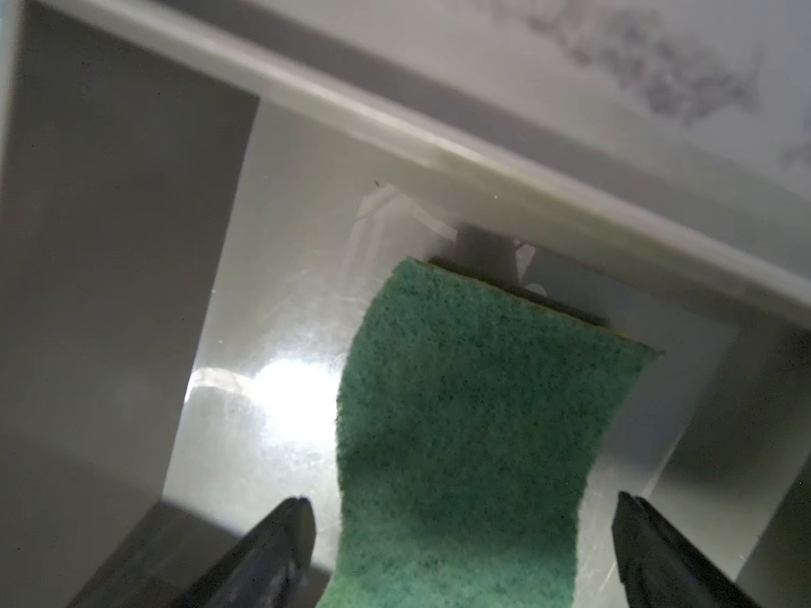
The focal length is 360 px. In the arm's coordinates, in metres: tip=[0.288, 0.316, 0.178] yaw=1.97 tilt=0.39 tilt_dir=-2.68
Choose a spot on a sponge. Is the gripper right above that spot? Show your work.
Sponge: pixel (484, 387)
Going straight down, the gripper lands at: (461, 523)
Error right in the image ≈ 0.005 m
Error up in the image ≈ 0.035 m
Image right, in the arm's axes = (cos(yaw), sin(yaw)) = (cos(1.97), sin(1.97)) = (-0.389, 0.921)
Image up, in the arm's axes = (-sin(yaw), cos(yaw)) = (-0.921, -0.389)
Move = error right × image right + error up × image up = 0.005 × (-0.389, 0.921) + 0.035 × (-0.921, -0.389) = (-0.034, -0.009) m
Target = tip + move = (0.288, 0.316) + (-0.034, -0.009) = (0.254, 0.307) m
Distance to move = √((-0.034)² + (-0.009)²) = 0.035 m
Lined up (within 0.02 m)? 0.035 ≥ 0.02, so no
